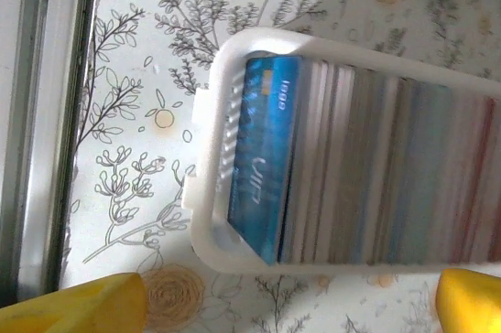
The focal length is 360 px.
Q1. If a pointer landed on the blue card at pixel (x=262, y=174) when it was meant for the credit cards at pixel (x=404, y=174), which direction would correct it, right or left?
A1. Right

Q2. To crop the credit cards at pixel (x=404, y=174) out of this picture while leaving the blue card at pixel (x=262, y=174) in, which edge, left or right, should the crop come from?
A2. Right

